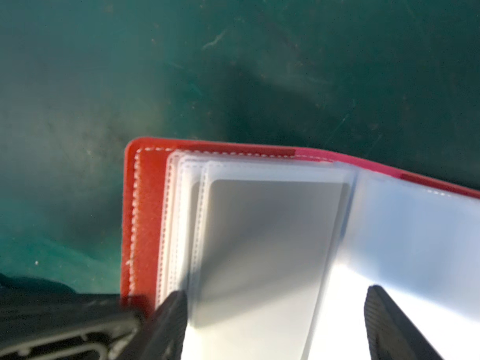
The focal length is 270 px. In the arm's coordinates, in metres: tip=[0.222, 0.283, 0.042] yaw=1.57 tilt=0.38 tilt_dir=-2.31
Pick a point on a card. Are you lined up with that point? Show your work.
Card: at (271, 245)
Where the gripper would land: (281, 303)
Error right in the image: about -0.004 m
Error up in the image: about 0.023 m
Image right, in the arm's axes = (cos(yaw), sin(yaw)) = (cos(1.57), sin(1.57)) = (0.001, 1.000)
Image up, in the arm's axes = (-sin(yaw), cos(yaw)) = (-1.000, 0.001)
Move = error right * image right + error up * image up = -0.004 * (0.001, 1.000) + 0.023 * (-1.000, 0.001) = (-0.023, -0.004) m
New position = tip + move = (0.222, 0.283) + (-0.023, -0.004) = (0.199, 0.279) m
Distance to move = sqrt((-0.023)^2 + (-0.004)^2) = 0.023 m
Lined up (within 0.02 m)? 0.023 >= 0.02, so no
